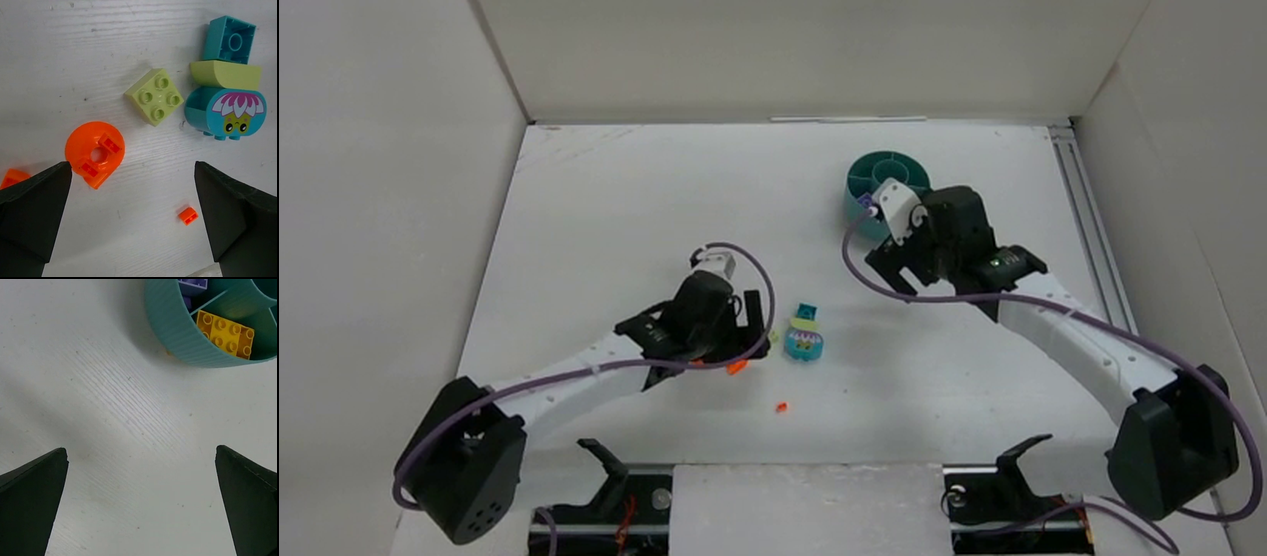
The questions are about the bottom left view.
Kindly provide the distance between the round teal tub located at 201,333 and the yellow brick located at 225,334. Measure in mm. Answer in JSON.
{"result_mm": 48}
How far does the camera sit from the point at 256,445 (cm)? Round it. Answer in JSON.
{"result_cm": 34}
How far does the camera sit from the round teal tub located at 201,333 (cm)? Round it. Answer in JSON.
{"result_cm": 20}
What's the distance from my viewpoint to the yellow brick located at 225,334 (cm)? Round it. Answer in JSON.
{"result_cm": 23}
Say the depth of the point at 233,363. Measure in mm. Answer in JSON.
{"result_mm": 223}
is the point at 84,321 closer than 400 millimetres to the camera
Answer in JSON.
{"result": true}
